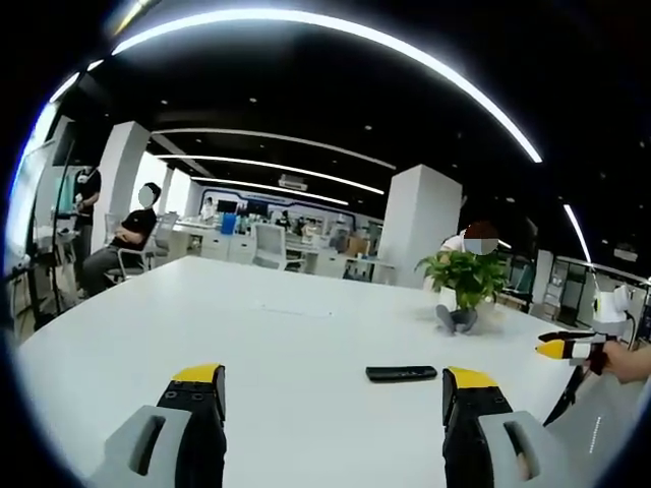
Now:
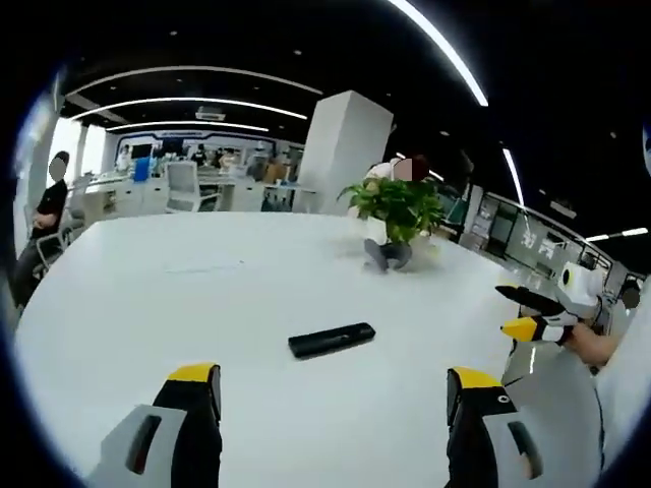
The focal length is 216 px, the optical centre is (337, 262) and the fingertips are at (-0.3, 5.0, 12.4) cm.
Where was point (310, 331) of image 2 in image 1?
[384, 366]
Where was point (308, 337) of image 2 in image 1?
[382, 368]
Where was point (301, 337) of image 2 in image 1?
[376, 368]
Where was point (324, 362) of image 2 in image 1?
[395, 390]
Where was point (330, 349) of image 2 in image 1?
[400, 379]
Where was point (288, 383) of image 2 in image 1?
[362, 402]
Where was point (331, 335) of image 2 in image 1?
[401, 370]
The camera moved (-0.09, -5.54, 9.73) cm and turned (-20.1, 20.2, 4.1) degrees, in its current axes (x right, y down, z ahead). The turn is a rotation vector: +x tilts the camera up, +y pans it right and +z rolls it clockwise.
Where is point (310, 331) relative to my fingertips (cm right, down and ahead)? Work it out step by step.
In image 1: (384, 366)
Lens distortion: too large to triangulate
Depth ≈ 34.5 cm
Right of the camera ≈ -4.5 cm
Down from the camera ≈ 11.6 cm
Offset = (right, down, depth) - fingertips = (-4.5, 11.6, 34.5) - (-0.3, 5.0, 12.4) = (-4.2, 6.6, 22.1) cm
Between the fingers? no
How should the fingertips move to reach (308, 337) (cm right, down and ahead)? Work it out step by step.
In image 1: (382, 368)
Lens distortion: too large to triangulate
Depth ≈ 31.5 cm
Right of the camera ≈ -4.5 cm
Down from the camera ≈ 11.5 cm
Offset = (right, down, depth) - fingertips = (-4.5, 11.5, 31.5) - (-0.3, 5.0, 12.4) = (-4.2, 6.5, 19.1) cm
Between the fingers? no
